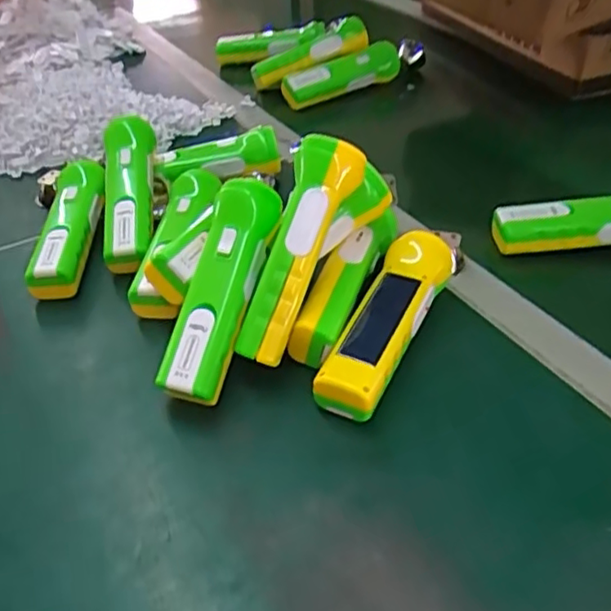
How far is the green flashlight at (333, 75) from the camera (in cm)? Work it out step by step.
Edges: (284, 99), (399, 56)
True size: about 16.7 cm
Apparent size = sqrt((399 - 284)^2 + (99 - 56)^2) = 123 px
Focal length: about 650 px
Distance = focal length * true size / apparent size = 650 * 16.7 / 123 = 88.3 cm
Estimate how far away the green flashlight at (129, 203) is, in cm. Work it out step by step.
Edges: (130, 113), (130, 273)
True size: about 14.9 cm
Apparent size = 273 - 113 = 160 px
Distance = focal length * true size / apparent size = 650 * 14.9 / 160 = 60.5 cm
